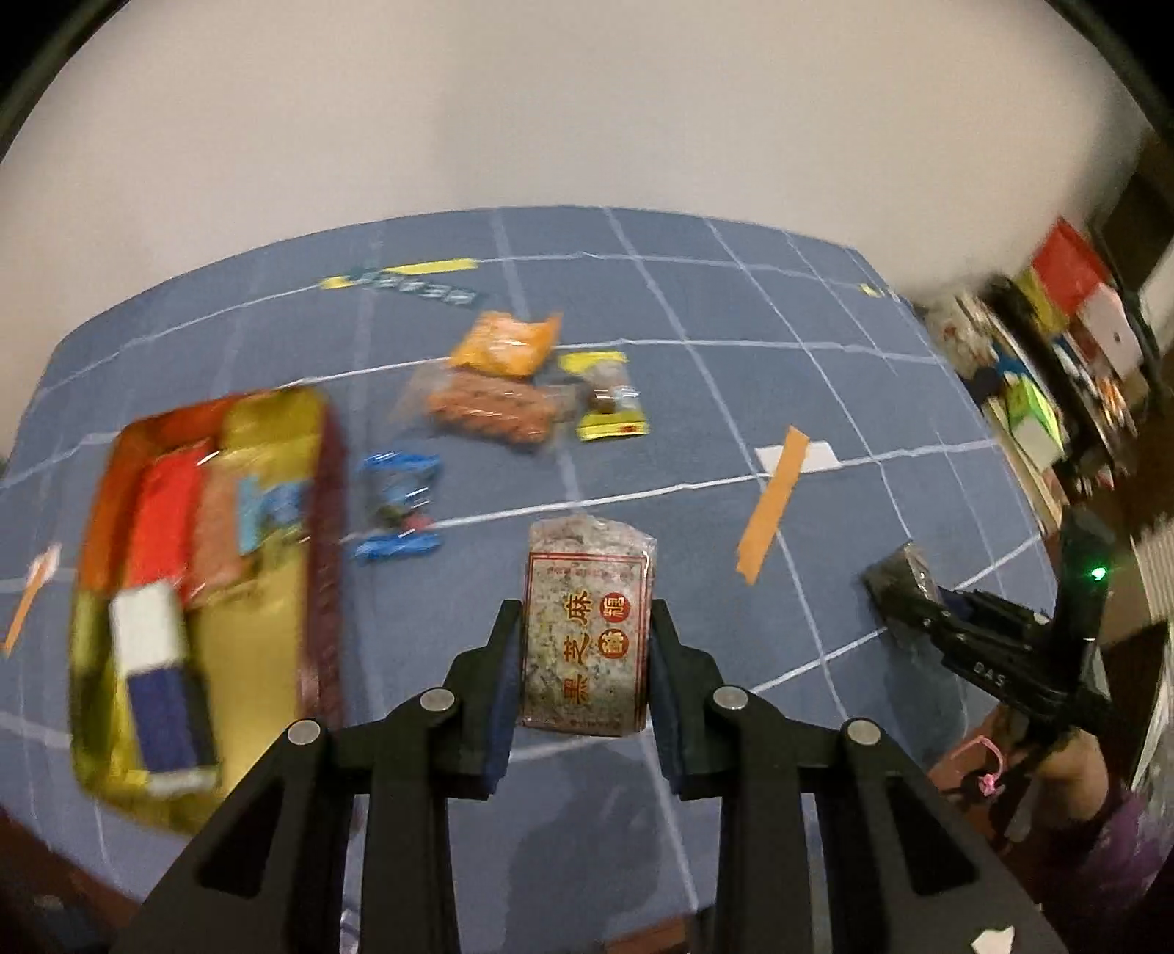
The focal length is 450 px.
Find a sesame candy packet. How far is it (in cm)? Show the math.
Pixel: (587, 624)
Edges: (525, 621), (650, 629)
Apparent size = √((650 - 525)² + (629 - 621)²) = 125 px
Real size ≈ 3.0 cm
Distance from the camera = focal length · real size / apparent size = 450 · 3.0 / 125 = 10.8 cm
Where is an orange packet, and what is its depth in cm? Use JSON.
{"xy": [507, 343], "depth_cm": 27.7}
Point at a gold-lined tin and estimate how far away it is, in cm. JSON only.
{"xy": [257, 425], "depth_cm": 22.4}
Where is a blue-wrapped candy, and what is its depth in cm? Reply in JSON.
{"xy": [396, 500], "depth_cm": 23.2}
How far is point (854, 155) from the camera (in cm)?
38.6
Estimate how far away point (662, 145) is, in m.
0.377
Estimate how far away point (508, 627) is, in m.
0.101
